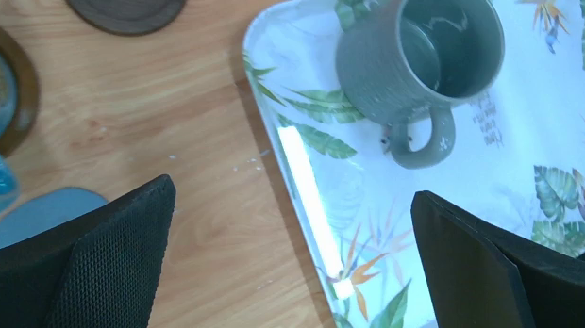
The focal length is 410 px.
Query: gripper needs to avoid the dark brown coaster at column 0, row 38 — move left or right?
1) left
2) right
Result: 2) right
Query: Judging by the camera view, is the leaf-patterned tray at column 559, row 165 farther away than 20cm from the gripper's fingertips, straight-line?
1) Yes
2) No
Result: 1) Yes
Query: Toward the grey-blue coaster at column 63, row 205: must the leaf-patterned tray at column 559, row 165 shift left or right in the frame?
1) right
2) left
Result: 2) left
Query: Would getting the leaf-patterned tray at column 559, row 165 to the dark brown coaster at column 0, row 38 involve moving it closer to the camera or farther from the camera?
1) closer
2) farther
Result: 1) closer
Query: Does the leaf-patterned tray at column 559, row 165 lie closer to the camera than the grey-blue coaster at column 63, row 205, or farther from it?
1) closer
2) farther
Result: 2) farther
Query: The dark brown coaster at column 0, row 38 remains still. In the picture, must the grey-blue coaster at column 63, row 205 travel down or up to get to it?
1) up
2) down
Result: 1) up
